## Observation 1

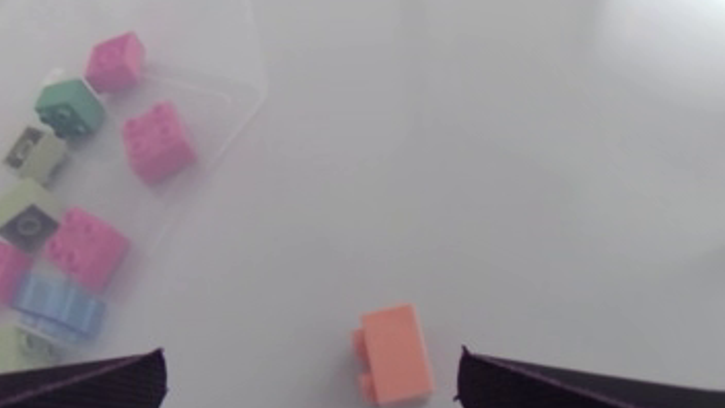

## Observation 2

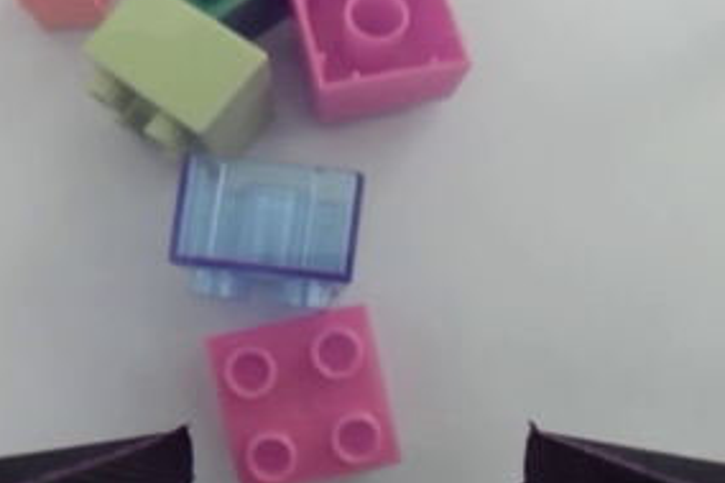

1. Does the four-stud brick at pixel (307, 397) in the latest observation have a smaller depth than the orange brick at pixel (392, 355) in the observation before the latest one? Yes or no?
Yes.
